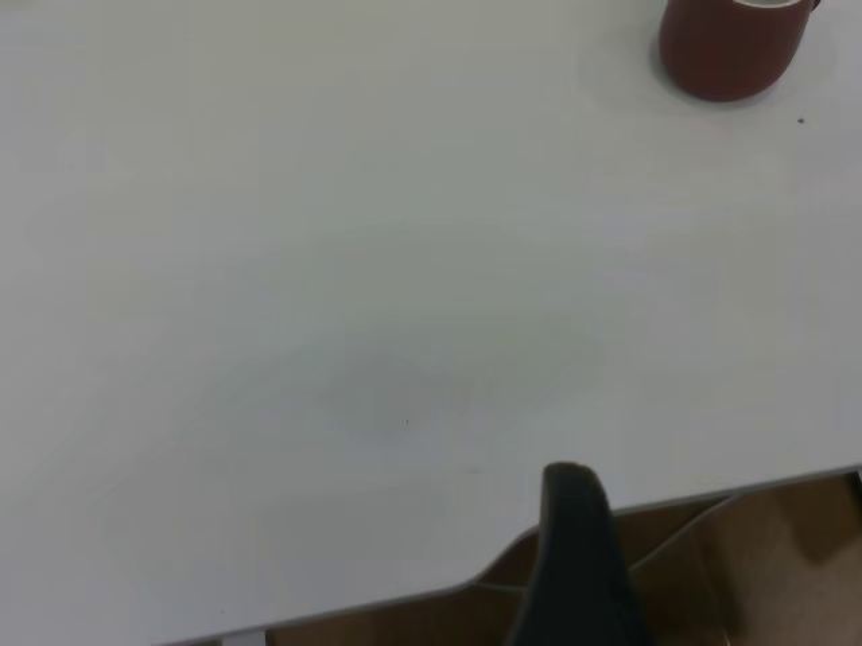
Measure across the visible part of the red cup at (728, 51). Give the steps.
Real size ≈ 8.9 cm
Opposite edges: (659, 51), (795, 51)
Apparent size = 795 - 659 = 136 px
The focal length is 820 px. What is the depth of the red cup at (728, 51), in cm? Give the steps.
Distance from the camera = focal length * real size / apparent size = 820 * 8.9 / 136 = 53.7 cm
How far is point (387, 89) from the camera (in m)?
0.595
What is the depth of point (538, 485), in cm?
11.5
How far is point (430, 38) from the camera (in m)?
0.618
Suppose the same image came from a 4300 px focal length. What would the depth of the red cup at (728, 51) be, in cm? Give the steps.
Distance from the camera = focal length * real size / apparent size = 4300 * 8.9 / 136 = 281.4 cm
